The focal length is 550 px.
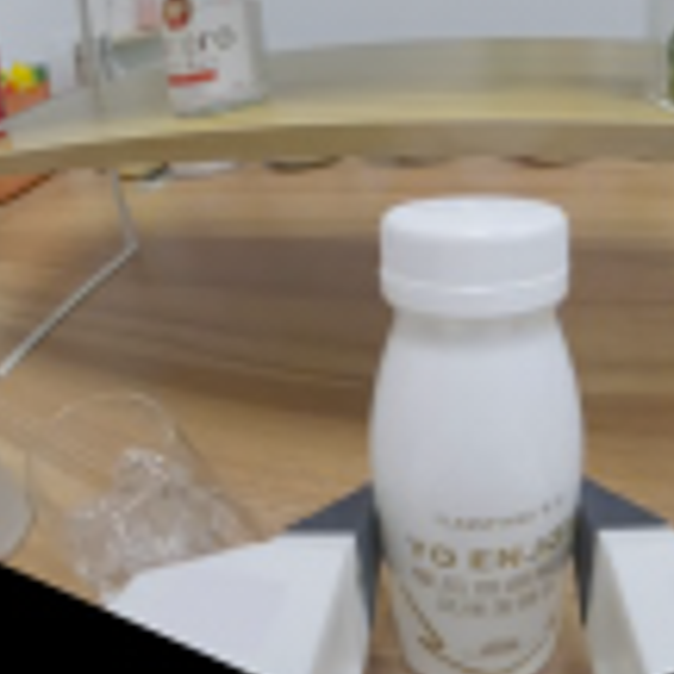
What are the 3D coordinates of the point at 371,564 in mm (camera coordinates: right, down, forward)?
(5, 52, 115)

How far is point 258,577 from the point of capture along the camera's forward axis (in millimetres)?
90

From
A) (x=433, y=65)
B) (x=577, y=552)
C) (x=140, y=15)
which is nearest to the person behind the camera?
(x=577, y=552)

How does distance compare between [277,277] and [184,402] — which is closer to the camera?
[184,402]

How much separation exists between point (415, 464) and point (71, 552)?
14.0 centimetres

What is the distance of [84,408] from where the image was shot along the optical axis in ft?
0.62

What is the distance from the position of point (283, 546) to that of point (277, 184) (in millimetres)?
525

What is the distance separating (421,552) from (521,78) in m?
0.16

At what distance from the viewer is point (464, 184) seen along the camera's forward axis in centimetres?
50.6

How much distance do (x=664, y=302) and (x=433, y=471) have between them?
280 millimetres

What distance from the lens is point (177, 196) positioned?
59.7cm

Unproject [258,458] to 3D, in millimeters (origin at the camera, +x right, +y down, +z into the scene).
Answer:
(-40, 61, 266)

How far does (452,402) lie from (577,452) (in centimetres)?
3.2

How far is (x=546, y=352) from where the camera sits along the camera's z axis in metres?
0.10

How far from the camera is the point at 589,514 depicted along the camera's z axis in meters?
0.10

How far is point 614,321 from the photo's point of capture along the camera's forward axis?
29.9cm

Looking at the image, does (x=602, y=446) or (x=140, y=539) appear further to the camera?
(x=602, y=446)

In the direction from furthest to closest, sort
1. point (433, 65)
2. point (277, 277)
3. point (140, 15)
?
point (140, 15) > point (277, 277) > point (433, 65)

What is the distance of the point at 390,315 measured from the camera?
0.35 meters

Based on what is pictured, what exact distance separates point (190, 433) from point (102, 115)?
165 mm

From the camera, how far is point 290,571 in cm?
9.2

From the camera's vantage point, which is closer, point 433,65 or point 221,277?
point 433,65

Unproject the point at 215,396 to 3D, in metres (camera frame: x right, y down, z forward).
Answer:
(-0.071, 0.036, 0.309)
